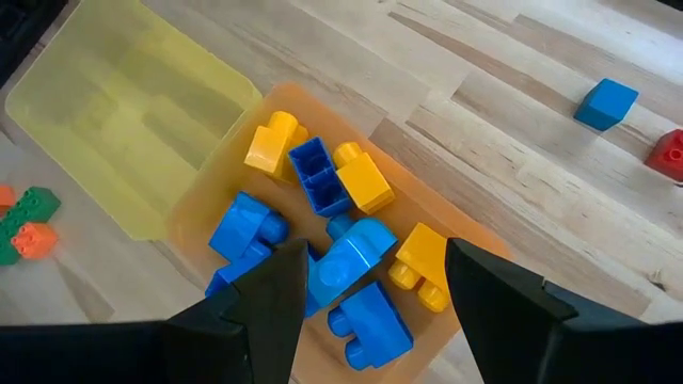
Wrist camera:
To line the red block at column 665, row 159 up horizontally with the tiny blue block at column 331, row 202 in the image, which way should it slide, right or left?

left

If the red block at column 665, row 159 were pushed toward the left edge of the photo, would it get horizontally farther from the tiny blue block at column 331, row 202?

no

